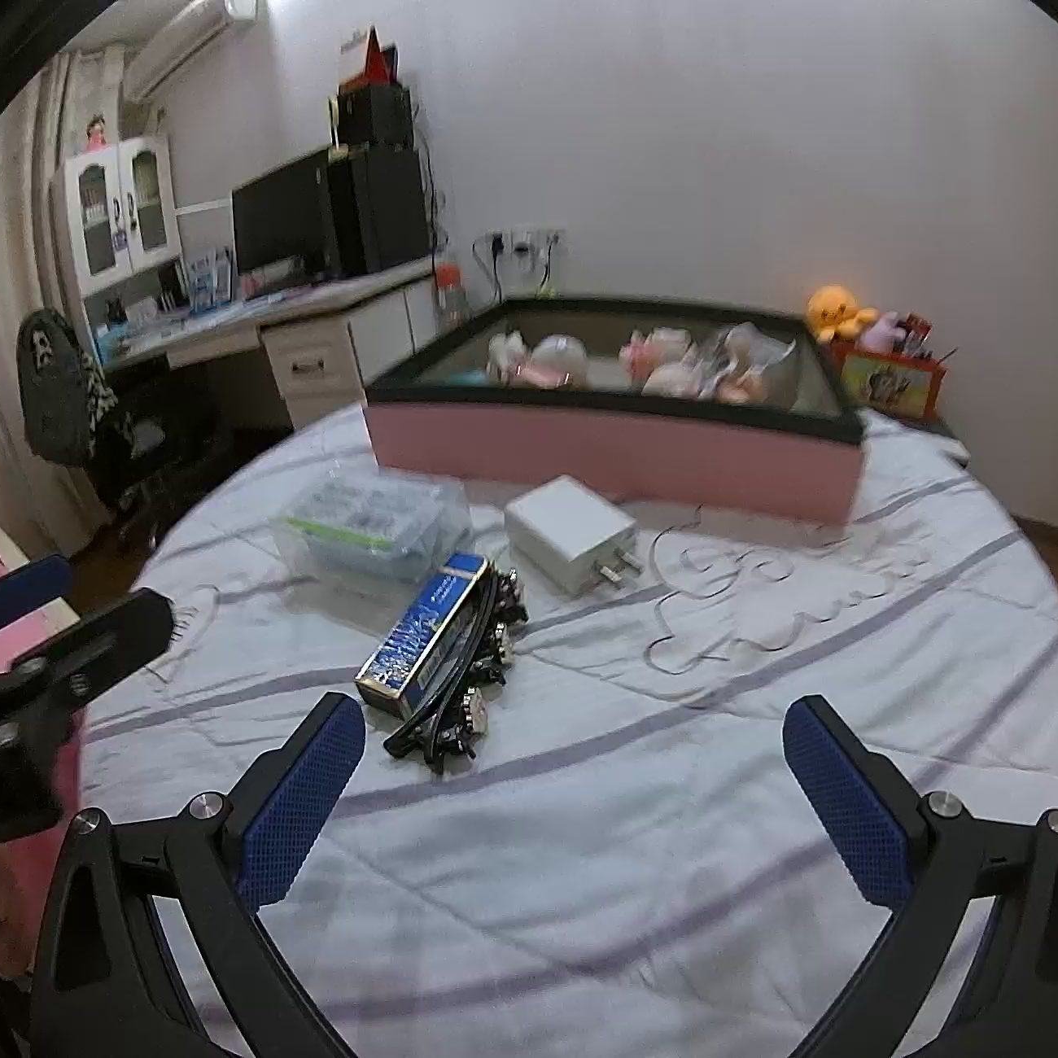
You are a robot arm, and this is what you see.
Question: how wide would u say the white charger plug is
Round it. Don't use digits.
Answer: six centimetres

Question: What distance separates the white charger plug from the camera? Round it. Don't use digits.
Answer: twenty-one centimetres

